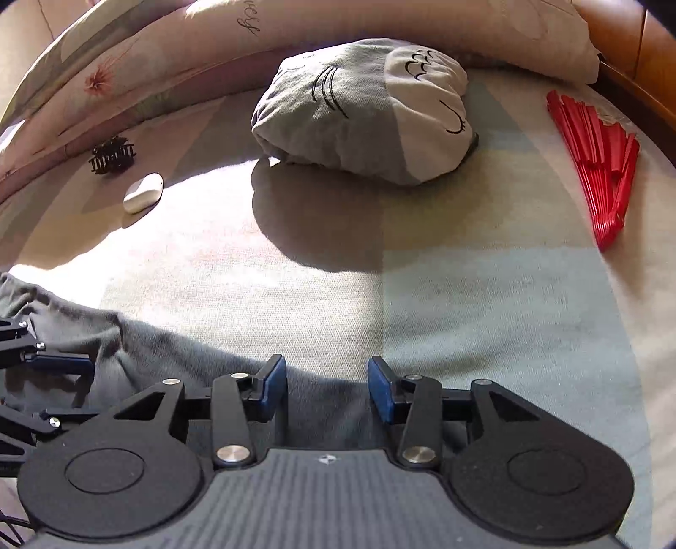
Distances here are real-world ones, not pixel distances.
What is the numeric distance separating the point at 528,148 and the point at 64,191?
728mm

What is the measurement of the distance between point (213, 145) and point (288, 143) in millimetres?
168

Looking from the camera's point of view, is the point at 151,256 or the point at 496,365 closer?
the point at 496,365

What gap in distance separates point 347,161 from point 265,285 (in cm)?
10.8

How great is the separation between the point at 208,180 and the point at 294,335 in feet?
0.680

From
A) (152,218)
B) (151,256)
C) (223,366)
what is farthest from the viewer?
(152,218)

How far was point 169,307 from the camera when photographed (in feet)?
0.685

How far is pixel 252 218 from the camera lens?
243 millimetres

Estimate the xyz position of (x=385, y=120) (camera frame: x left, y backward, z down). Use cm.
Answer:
(-4.1, -19.5, -11.9)

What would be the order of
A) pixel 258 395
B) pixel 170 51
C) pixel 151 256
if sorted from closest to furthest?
pixel 258 395
pixel 151 256
pixel 170 51

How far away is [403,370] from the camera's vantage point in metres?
0.158

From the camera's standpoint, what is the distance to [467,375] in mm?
149

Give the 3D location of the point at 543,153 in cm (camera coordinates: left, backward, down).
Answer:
(-21.7, -23.7, -13.8)

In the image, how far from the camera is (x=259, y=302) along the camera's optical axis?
197 mm

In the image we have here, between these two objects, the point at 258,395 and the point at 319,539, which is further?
the point at 258,395

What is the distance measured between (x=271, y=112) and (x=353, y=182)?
3.55 inches

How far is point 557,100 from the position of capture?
10.39 inches

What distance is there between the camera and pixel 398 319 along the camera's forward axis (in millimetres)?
174

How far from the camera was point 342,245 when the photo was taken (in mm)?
211

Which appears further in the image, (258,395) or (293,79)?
(293,79)

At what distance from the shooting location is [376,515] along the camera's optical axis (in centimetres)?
4.2

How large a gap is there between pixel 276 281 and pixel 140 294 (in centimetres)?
11.8

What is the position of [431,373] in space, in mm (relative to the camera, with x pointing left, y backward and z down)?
(-54, -154, 43)
